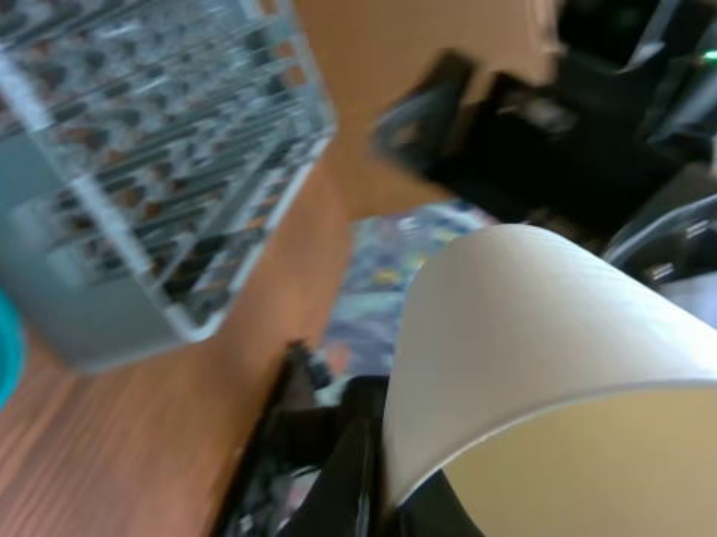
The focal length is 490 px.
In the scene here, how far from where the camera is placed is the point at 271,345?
0.61m

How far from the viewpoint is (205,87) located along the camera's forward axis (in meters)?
0.56

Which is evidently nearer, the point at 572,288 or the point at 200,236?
the point at 572,288

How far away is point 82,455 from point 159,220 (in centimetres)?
20.6

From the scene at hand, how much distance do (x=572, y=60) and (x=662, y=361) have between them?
0.19 m

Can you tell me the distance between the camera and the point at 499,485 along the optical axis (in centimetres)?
11.9

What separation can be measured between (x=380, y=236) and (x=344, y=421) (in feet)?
1.90

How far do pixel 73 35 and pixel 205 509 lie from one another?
1.394ft

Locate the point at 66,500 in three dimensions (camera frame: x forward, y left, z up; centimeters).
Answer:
(33.3, 19.6, -15.6)

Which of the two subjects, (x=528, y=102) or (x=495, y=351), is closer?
(x=495, y=351)

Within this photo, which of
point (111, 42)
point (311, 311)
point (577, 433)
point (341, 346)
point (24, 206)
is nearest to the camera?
point (577, 433)

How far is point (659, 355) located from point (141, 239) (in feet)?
1.43

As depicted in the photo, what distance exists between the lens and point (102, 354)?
34.7cm

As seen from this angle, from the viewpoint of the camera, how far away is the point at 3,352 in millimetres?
305

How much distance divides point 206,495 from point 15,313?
236mm

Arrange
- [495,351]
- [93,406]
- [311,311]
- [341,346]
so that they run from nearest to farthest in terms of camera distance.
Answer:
[495,351]
[93,406]
[311,311]
[341,346]

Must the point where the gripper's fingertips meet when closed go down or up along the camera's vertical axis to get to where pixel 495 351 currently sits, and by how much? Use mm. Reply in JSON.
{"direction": "up", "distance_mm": 20}

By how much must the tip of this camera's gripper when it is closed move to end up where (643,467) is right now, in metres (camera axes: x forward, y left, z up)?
(0.015, -0.063, -0.013)

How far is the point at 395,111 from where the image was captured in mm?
192

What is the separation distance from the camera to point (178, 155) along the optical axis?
1.625ft

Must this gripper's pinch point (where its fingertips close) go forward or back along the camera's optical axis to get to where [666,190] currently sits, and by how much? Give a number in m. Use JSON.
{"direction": "forward", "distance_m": 0.074}

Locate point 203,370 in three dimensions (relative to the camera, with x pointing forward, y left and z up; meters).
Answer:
(0.489, 0.153, -0.102)

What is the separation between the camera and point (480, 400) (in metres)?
0.07

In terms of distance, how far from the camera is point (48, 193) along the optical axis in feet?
0.92

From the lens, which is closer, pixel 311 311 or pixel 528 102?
pixel 528 102

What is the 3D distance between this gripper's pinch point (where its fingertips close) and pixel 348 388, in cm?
41.2

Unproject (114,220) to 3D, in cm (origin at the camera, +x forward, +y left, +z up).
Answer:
(29.1, 14.3, 2.8)
